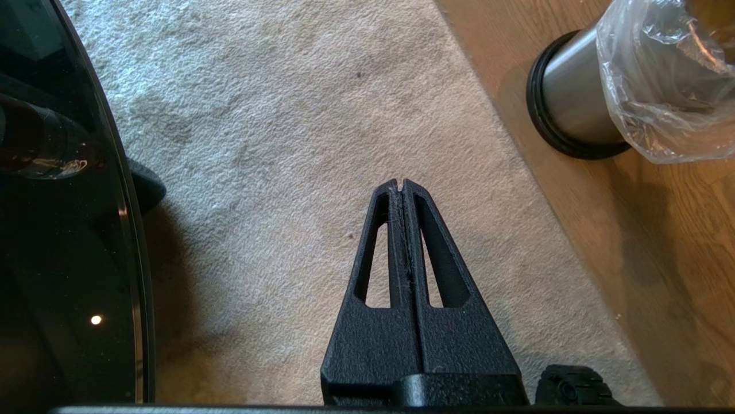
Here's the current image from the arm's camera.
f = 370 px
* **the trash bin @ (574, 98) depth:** 58.2 cm
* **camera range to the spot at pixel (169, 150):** 65.2 cm
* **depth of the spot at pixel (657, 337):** 65.8 cm
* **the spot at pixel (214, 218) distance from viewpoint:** 64.8 cm
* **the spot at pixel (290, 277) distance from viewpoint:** 64.7 cm
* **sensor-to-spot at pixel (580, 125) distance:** 61.0 cm
